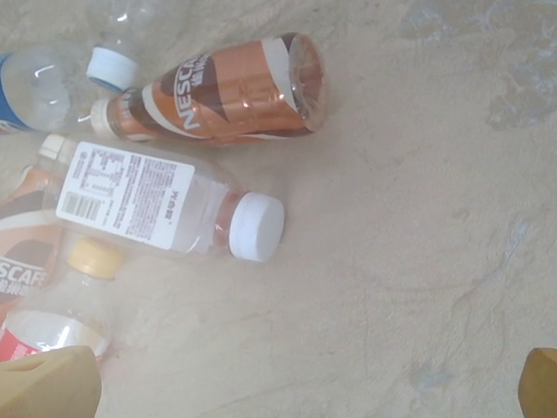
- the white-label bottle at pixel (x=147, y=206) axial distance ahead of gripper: 16.3 cm.
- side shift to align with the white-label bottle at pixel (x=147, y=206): Left by 9.9 cm.
